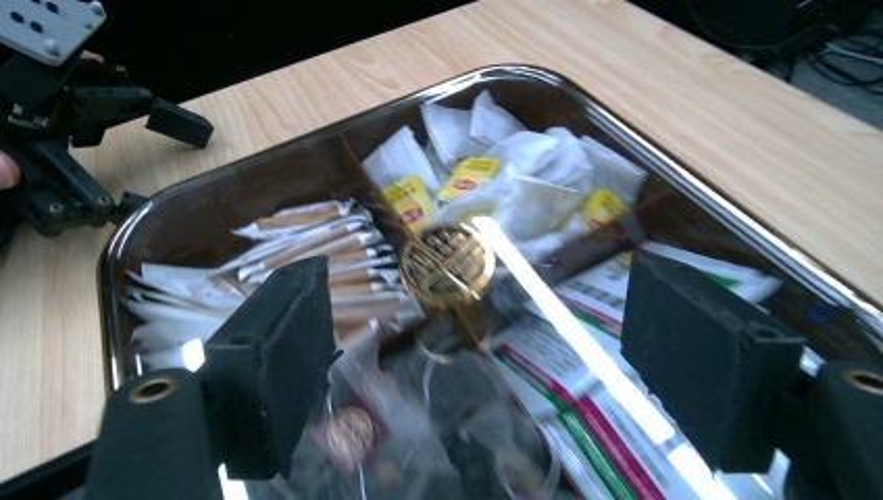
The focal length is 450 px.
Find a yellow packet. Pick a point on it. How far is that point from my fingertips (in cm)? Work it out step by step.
Where the fingertips would meet: pixel (476, 276), depth ~ 11.2 cm
Yellow packet: pixel (475, 169), depth ~ 23.8 cm
Ahead = object depth - fingertip depth = 23.8 - 11.2 = 12.6 cm
Right of the fingertips ~ 1.0 cm
Down from the fingertips ~ -4.8 cm
Total distance = sqrt(ahead**2 + right**2 + down**2) = sqrt(12.6**2 + 1.0**2 + (-4.8)**2) = 13.5 cm
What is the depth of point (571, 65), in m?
0.374
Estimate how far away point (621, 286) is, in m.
0.197
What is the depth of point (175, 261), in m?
0.238
